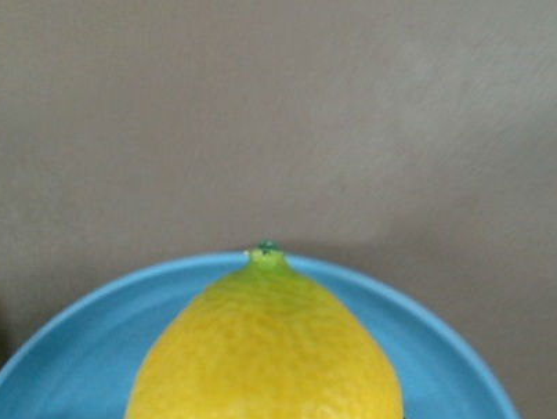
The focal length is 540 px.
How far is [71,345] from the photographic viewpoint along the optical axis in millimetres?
177

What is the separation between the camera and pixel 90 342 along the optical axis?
18.0cm

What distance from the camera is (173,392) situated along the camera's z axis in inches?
3.84

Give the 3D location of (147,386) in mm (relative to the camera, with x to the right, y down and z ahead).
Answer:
(-25, 34, 104)

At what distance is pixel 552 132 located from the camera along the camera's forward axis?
7.32 inches

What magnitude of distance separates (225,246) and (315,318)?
92 millimetres

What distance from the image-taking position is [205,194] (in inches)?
7.62

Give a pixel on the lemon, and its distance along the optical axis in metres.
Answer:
(263, 403), 0.091 metres

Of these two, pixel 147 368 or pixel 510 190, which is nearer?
pixel 147 368

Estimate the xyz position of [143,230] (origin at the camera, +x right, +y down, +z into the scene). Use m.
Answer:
(-0.048, 0.008, 0.195)

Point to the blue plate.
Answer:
(462,374)

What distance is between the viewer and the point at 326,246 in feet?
0.63

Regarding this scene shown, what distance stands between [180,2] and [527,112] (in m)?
0.13

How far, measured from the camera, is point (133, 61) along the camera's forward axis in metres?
0.19

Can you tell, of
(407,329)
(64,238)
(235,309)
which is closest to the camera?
(235,309)

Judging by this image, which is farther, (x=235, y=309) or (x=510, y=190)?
(x=510, y=190)

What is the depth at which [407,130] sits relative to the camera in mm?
189

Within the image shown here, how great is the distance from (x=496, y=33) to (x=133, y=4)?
0.13 meters

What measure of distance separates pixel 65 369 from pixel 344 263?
10.0 cm
